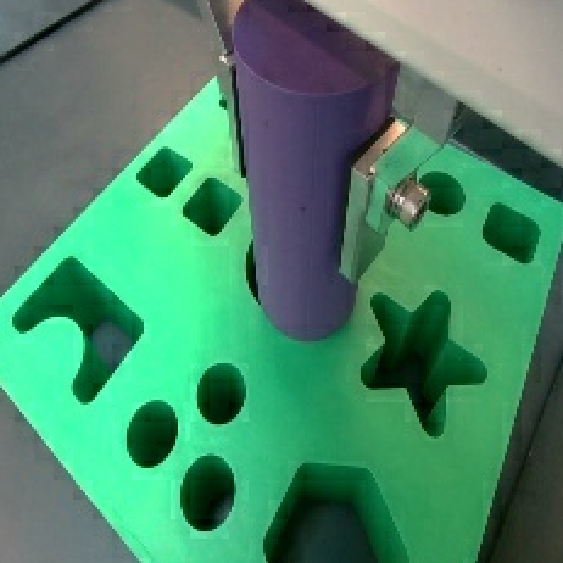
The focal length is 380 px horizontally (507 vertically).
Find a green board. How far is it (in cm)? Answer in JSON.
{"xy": [201, 447], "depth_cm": 16.0}
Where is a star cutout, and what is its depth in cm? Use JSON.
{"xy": [417, 354], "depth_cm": 22.3}
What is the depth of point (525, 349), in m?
0.17
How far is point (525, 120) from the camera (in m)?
0.07
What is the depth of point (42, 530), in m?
0.19
